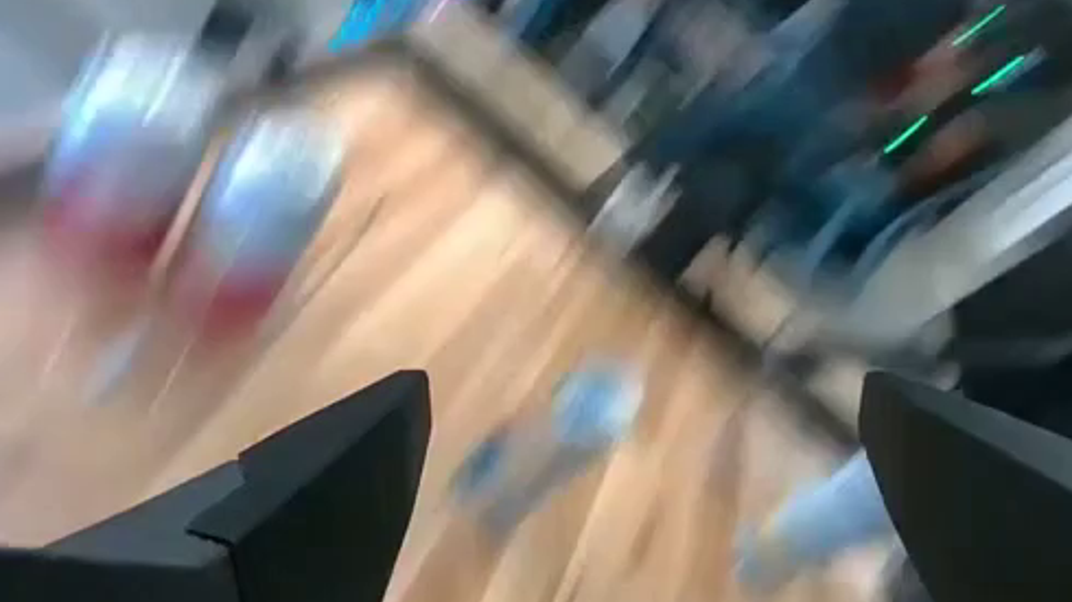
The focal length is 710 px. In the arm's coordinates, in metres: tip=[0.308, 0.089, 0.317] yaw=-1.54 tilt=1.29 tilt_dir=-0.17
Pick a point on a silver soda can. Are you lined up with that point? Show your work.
Silver soda can: at (145, 93)
Where the gripper would land if it went straight down: below the picture
Error right in the picture ≈ -0.155 m
Error up in the picture ≈ 0.257 m
Picture right, in the arm's axes = (cos(yaw), sin(yaw)) = (cos(-1.54), sin(-1.54)) = (0.031, -1.000)
Picture up, in the arm's axes = (-sin(yaw), cos(yaw)) = (1.000, 0.031)
Move = error right × picture right + error up × picture up = -0.155 × (0.031, -1.000) + 0.257 × (1.000, 0.031) = (0.252, 0.163) m
Target = tip + move = (0.308, 0.089) + (0.252, 0.163) = (0.560, 0.252) m
Distance to move = √(0.252² + 0.163²) = 0.300 m
Lined up (within 0.02 m)? 0.300 ≥ 0.02, so no
